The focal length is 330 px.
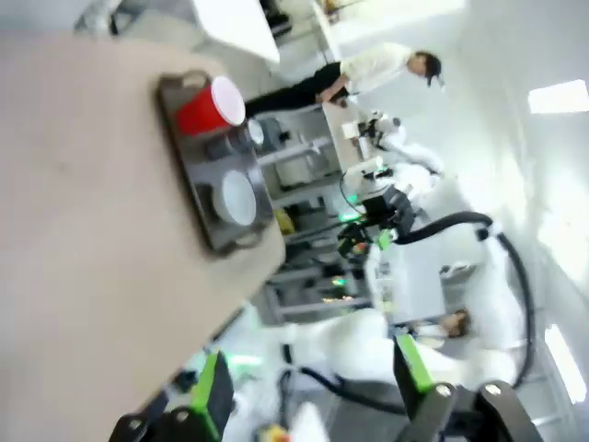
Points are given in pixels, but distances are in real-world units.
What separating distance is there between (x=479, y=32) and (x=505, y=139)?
1267 millimetres

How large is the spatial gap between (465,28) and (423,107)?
1101 millimetres

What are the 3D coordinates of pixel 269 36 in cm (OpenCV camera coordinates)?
(-6.8, -72.7, 112.4)

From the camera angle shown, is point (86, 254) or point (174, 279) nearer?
point (86, 254)

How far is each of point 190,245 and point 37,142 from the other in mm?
328

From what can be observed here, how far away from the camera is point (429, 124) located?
336.7cm

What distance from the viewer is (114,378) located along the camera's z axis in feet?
1.278

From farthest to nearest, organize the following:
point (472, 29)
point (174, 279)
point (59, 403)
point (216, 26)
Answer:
point (472, 29) → point (216, 26) → point (174, 279) → point (59, 403)

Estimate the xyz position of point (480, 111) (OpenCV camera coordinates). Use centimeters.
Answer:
(218.6, -131.3, 317.8)

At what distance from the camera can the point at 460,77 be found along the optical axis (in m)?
3.113

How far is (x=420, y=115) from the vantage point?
11.011 feet

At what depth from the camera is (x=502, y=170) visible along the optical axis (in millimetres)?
3318

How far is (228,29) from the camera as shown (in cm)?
83.0

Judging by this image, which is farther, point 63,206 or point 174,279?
point 174,279

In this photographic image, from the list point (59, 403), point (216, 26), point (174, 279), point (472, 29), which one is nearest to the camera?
point (59, 403)

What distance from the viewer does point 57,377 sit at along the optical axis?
31.3 cm

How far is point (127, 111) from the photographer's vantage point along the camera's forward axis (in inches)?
19.61

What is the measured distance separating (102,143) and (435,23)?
3.739 m

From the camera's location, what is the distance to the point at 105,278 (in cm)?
41.7

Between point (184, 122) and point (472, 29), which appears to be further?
point (472, 29)

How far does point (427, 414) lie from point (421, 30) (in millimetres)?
3889

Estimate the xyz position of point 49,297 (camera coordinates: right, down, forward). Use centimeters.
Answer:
(-29.4, 8.6, 33.3)

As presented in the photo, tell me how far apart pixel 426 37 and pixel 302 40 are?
1.375 metres
